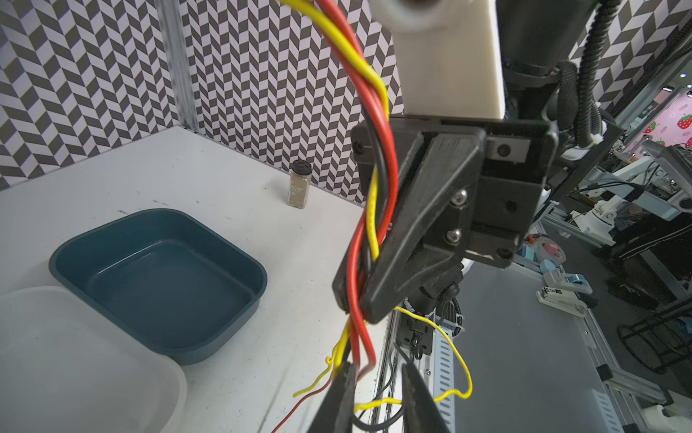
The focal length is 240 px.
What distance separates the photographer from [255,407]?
13.32 inches

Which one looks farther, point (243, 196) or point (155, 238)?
point (243, 196)

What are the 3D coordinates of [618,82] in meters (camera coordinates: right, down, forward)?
(0.495, -0.298, 0.492)

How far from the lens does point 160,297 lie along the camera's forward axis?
1.303 ft

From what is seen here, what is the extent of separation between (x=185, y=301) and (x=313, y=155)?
0.473m

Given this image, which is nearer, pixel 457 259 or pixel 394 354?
pixel 457 259

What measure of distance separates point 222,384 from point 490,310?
1.838ft

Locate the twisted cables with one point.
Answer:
(390, 176)

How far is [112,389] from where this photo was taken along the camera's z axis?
309 mm

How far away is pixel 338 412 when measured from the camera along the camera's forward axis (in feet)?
0.215

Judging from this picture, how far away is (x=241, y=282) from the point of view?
45.8 centimetres

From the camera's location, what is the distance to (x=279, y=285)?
1.571ft

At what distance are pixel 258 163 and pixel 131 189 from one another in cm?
30.3

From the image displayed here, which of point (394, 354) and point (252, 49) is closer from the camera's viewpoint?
point (394, 354)

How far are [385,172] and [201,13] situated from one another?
80.7 cm

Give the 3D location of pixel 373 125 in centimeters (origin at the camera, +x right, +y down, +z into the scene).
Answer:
(0.0, -3.5, 8.2)

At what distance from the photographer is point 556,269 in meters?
0.763

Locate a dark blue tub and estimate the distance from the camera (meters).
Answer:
(160, 273), 0.423 meters

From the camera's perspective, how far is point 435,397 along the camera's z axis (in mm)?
414
